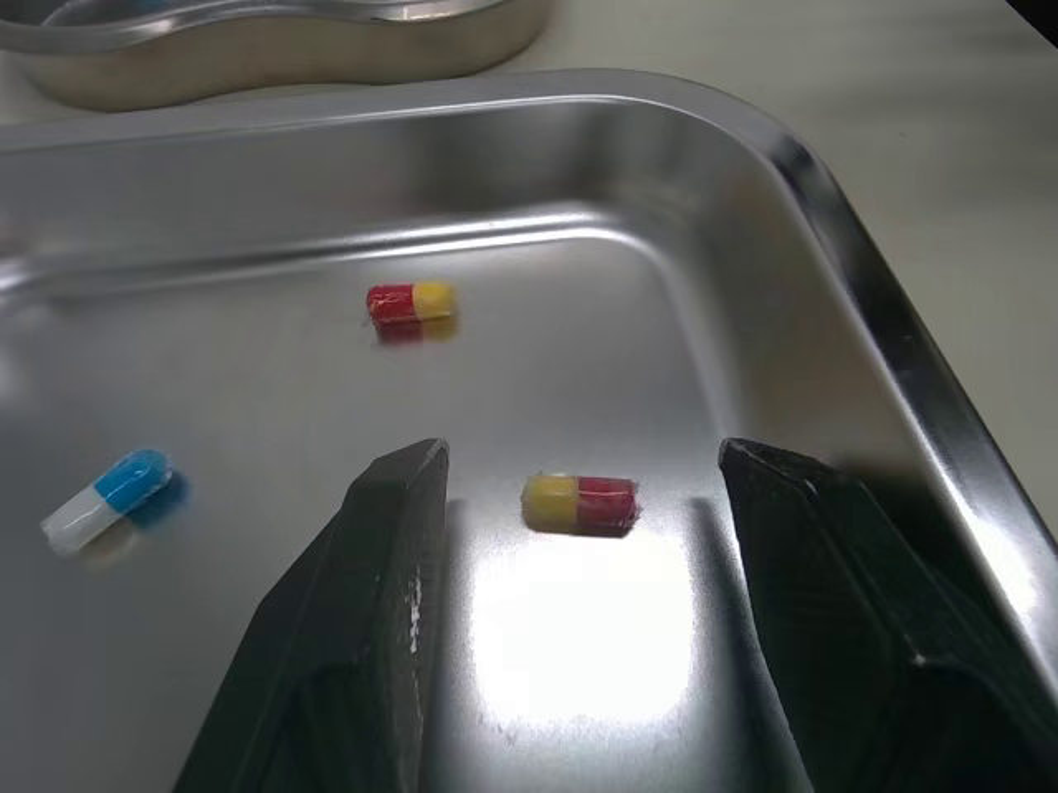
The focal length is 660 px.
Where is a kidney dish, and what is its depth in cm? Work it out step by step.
Location: (333, 63)
Edge pixels: (15, 56), (511, 56)
Size in the image = 511 − 15 = 496 px
True size ≈ 13.2 cm
Depth = focal length × true size ÷ size in the image = 660 × 13.2 ÷ 496 = 17.6 cm
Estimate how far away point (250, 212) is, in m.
0.14
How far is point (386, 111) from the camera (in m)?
0.14
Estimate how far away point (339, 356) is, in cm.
13.6
